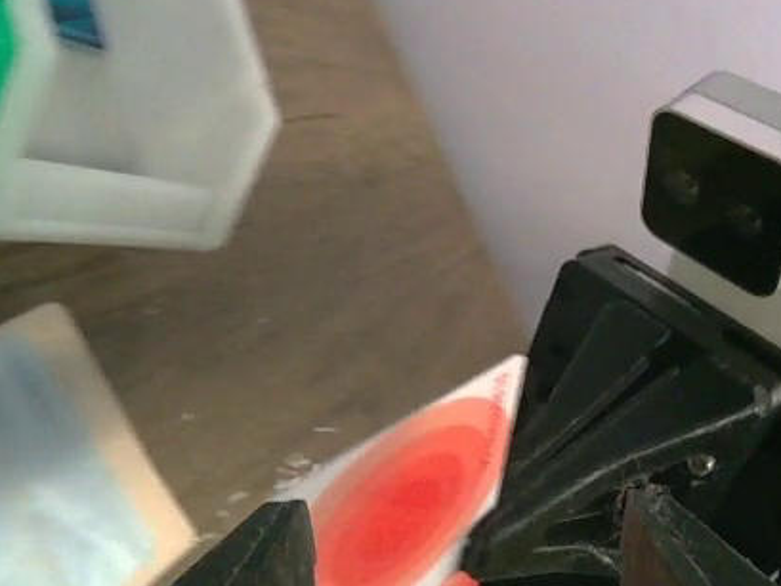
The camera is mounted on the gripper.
(1) you're the gripper. is the white bin at pixel (x=132, y=142) less than 5.9 in from your fingertips?
[A] No
[B] Yes
Solution: A
